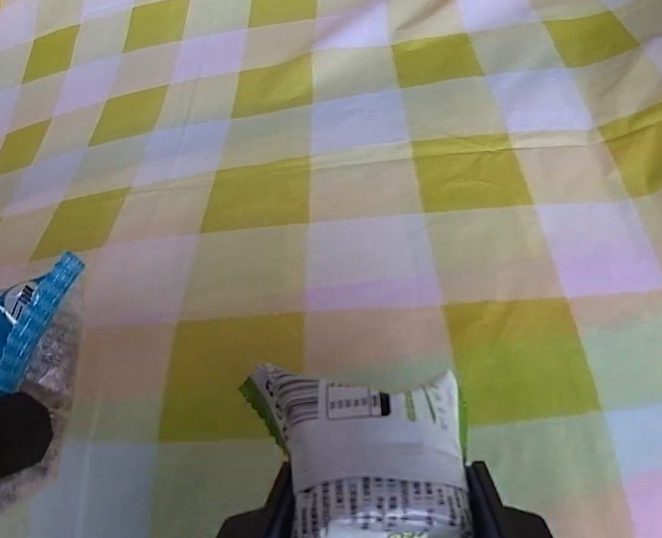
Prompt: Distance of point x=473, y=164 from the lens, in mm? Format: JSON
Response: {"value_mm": 241}

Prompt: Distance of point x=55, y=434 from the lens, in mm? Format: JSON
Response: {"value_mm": 160}

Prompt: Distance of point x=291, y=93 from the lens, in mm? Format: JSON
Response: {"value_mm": 310}

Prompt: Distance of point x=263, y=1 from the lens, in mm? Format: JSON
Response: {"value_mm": 360}

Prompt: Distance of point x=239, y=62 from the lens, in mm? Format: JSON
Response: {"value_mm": 335}

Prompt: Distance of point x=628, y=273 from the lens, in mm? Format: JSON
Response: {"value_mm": 187}

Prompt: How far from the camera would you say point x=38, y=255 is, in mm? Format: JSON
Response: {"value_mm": 240}

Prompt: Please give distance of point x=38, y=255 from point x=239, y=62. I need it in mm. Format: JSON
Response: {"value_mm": 202}

